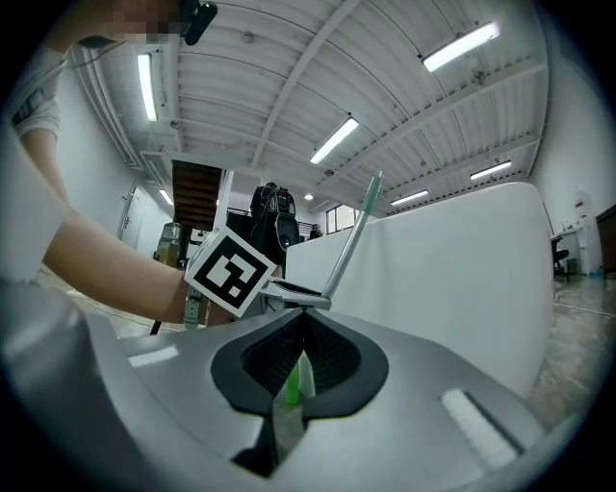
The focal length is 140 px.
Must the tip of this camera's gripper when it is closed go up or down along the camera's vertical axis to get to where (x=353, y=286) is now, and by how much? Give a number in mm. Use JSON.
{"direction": "down", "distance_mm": 42}

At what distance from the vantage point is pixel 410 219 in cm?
20.4

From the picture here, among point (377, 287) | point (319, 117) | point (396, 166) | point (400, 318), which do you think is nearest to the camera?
point (400, 318)

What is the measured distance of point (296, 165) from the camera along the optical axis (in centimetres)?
320.3

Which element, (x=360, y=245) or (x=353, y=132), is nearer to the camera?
(x=360, y=245)

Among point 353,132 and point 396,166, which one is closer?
point 353,132

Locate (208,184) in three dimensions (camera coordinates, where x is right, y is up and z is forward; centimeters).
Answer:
(-262.8, 153.0, 322.8)

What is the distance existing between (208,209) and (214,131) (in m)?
2.35

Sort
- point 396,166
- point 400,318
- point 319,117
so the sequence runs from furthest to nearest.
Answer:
point 396,166 > point 319,117 > point 400,318

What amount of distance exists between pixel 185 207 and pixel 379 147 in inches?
198.30

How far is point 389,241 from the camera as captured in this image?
0.24m

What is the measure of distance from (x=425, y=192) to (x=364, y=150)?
220.2 cm

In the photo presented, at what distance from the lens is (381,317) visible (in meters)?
0.23

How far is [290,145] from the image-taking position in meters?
2.59

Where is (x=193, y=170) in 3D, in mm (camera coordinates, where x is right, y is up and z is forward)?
(-2840, 1804, 2828)

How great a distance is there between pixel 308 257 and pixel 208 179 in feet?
13.25

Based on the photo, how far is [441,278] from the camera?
0.15 metres

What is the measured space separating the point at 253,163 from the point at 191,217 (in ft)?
8.63

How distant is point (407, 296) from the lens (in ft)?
0.64

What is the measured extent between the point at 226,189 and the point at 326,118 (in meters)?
2.85

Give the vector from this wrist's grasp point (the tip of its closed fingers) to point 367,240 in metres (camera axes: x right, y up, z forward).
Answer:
(0.126, 0.057, 0.172)

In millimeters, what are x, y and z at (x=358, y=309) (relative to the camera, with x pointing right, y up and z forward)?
(104, -139, 274)

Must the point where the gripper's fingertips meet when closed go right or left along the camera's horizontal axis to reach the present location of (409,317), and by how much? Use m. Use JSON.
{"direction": "right", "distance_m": 0.165}

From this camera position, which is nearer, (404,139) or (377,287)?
(377,287)

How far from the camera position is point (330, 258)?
1.238ft

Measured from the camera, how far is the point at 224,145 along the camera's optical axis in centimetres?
243.9

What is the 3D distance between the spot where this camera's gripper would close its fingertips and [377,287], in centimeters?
19.6
